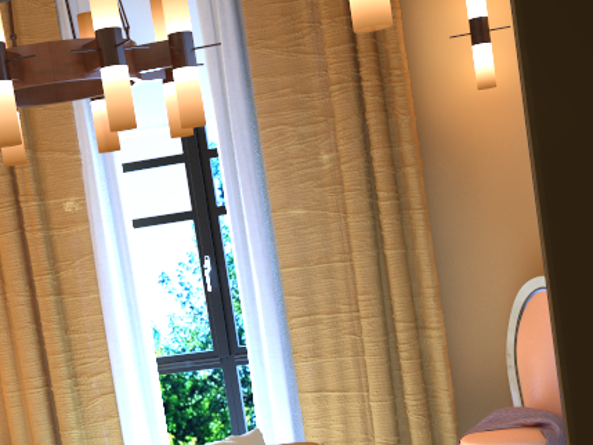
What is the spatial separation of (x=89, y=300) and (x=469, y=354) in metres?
1.92

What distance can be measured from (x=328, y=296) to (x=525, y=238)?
98 centimetres

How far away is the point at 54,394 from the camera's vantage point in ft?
20.2

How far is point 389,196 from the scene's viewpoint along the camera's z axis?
5803mm

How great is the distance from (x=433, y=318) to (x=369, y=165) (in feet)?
2.58

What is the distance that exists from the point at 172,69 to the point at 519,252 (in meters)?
2.16

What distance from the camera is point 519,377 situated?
19.0ft

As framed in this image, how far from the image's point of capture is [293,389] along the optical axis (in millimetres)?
6084

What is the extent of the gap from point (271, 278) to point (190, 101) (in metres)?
1.94

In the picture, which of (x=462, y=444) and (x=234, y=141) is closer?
(x=462, y=444)

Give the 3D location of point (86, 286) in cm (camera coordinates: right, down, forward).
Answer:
(-106, 32, 617)

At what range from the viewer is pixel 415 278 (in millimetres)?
5873

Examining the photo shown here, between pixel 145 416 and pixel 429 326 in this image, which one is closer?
pixel 429 326

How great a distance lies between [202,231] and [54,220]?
2.55 feet

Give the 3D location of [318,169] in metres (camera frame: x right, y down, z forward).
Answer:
(0.10, -0.25, 5.94)

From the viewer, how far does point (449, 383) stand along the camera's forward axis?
5807mm

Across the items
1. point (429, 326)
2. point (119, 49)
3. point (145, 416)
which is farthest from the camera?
point (145, 416)

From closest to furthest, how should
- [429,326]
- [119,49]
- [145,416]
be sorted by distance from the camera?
[119,49] < [429,326] < [145,416]

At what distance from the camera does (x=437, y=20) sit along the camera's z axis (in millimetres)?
5954

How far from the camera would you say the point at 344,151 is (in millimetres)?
5834

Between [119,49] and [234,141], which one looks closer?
[119,49]

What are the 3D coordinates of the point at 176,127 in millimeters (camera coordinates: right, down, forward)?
(-445, -347, 4563)

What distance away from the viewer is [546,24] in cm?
117
